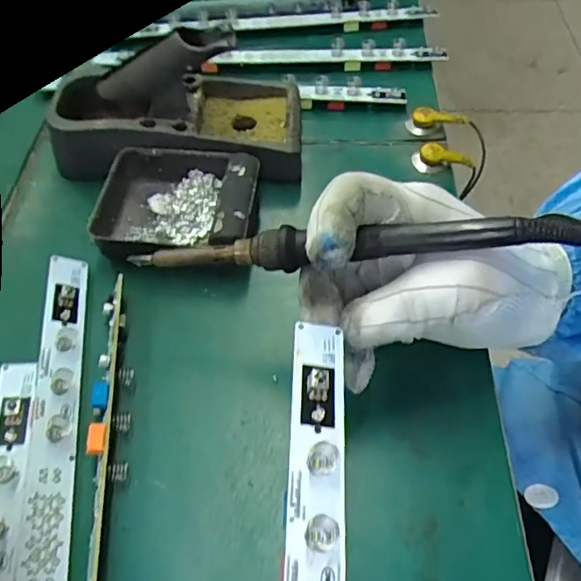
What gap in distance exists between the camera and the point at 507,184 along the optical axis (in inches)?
50.73

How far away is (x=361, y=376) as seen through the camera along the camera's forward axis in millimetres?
259

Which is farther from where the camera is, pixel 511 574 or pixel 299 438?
pixel 511 574

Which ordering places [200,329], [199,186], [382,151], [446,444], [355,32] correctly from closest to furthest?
[446,444]
[200,329]
[199,186]
[382,151]
[355,32]

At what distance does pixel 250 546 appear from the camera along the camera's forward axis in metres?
0.25

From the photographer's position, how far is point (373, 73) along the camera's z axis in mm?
447

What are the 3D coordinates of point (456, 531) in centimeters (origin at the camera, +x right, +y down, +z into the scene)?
(7.6, 11.0, 25.4)

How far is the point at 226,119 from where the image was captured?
0.40 m

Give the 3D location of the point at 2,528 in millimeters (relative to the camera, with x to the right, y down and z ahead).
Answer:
(-129, 106, 247)

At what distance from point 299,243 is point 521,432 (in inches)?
10.14

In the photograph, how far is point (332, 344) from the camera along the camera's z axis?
23.4 centimetres

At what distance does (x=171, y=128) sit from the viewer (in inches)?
14.21

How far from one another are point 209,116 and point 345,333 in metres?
0.23

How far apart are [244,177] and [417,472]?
195 mm

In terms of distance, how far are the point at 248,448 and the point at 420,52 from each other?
356mm

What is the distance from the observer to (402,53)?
0.46 m

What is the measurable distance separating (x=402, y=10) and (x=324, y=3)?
0.237ft

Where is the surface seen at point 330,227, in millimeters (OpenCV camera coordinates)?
(16, -26, 228)

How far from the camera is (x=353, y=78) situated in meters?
0.44

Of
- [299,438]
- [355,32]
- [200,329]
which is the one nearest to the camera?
[299,438]

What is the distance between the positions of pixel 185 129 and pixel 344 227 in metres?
0.18

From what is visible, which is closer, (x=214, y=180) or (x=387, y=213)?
(x=387, y=213)
